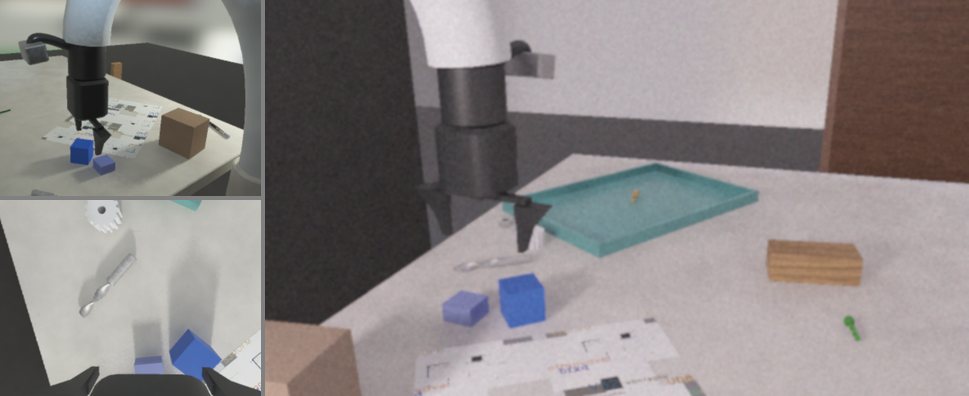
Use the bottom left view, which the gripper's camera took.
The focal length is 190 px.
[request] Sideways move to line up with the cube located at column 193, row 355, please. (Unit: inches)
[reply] From here, 1.6 in right.
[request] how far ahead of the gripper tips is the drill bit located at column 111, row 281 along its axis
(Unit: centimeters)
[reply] The drill bit located at column 111, row 281 is 5.2 cm ahead.
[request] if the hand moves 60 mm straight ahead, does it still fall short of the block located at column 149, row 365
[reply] no
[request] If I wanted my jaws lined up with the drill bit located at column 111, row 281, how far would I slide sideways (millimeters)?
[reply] 40 mm left, more or less.
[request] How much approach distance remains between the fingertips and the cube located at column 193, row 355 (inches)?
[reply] Still 1.1 in.
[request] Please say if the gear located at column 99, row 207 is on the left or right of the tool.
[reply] Left, judging by the image.
